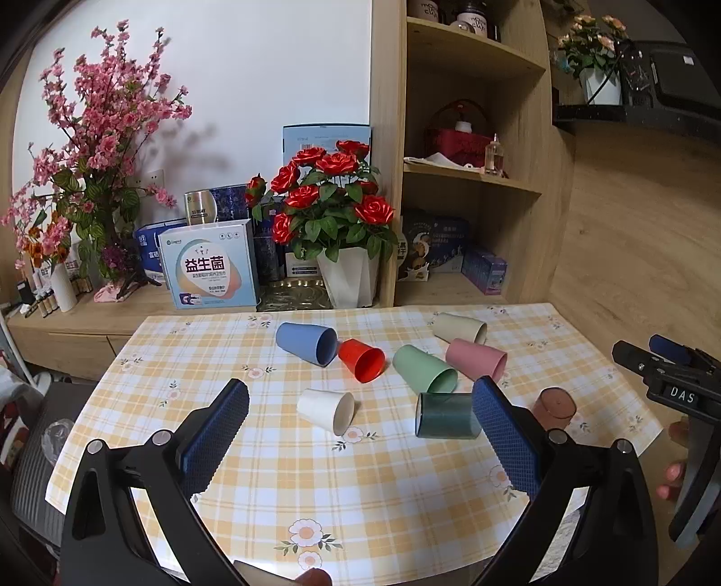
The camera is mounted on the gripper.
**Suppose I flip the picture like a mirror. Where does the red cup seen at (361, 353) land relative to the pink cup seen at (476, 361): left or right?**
right

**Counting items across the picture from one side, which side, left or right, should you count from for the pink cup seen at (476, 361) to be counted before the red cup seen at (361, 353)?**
right

